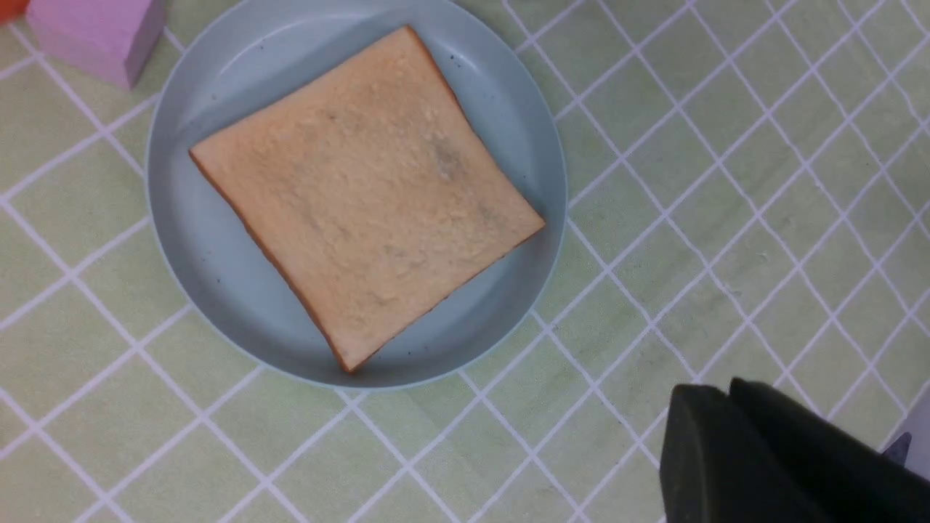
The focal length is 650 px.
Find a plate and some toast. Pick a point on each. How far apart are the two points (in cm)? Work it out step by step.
Plate: at (279, 41), depth ≈ 30.6 cm
Toast: at (360, 180), depth ≈ 29.8 cm
Offset across the image ≈ 7.6 cm
Depth offset = 30.6 − 29.8 = 0.8 cm
Straight-line distance = √(offset across the image² + depth offset²) = √(7.6² + 0.8²) = 7.6 cm
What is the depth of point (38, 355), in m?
0.263
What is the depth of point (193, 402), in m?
0.280
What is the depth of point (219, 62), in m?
0.293
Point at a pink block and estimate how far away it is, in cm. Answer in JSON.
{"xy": [98, 33], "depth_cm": 25.4}
